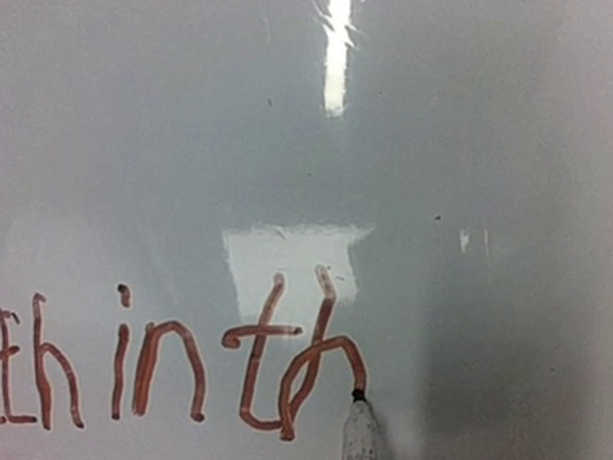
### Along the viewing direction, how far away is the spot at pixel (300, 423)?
about 15.0 centimeters

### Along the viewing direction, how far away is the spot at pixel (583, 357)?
about 13.3 centimeters

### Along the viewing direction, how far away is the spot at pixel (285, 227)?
about 14.6 centimeters

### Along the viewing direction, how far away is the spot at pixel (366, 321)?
about 14.4 centimeters

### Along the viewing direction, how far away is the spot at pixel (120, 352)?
about 15.9 centimeters

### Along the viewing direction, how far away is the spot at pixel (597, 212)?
about 13.1 centimeters

